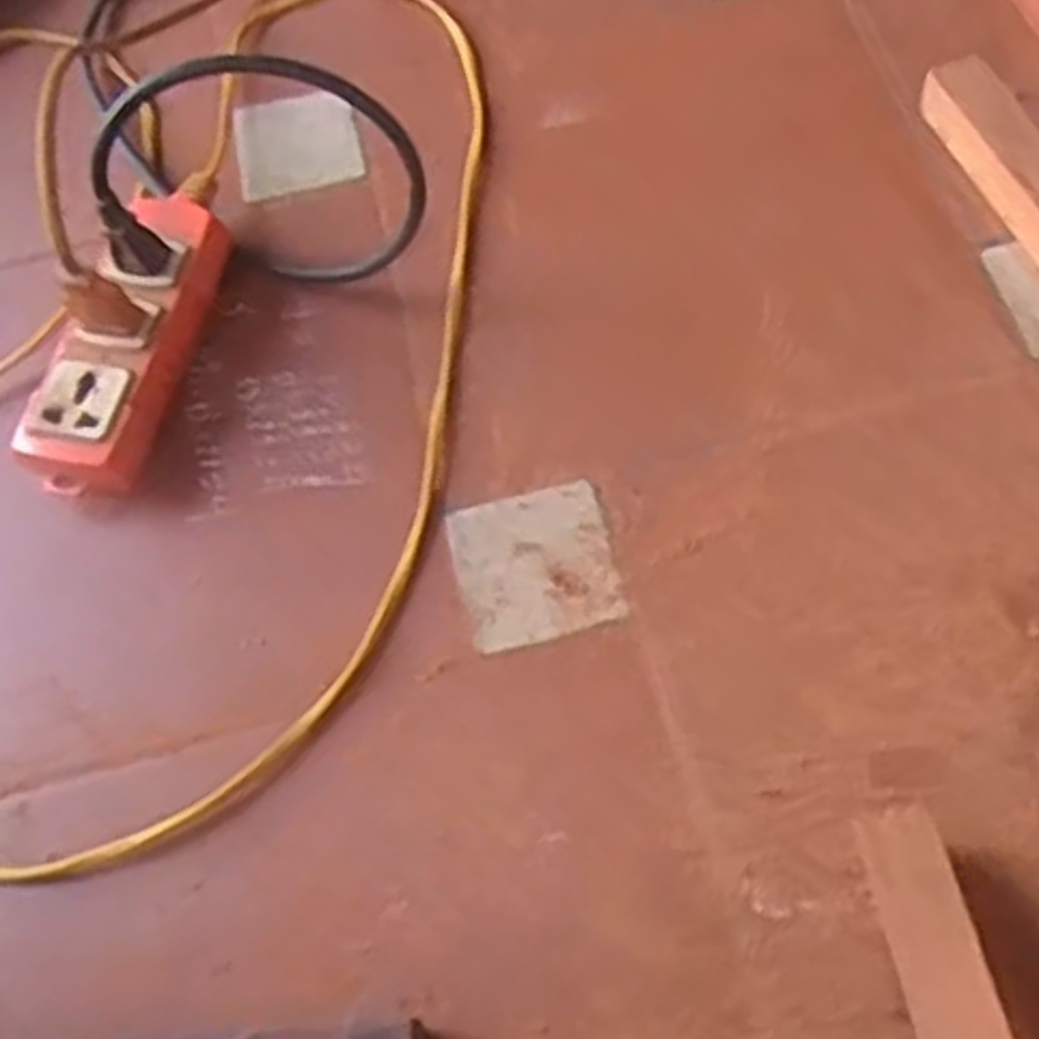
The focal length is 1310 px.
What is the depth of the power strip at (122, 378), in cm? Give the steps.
Edges: (189, 198), (58, 492)
True size ~ 16.7 cm
Apparent size = sqrt((189 - 58)**2 + (492 - 198)**2) = 322 px
Depth = focal length * true size / apparent size = 1310 * 16.7 / 322 = 67.9 cm
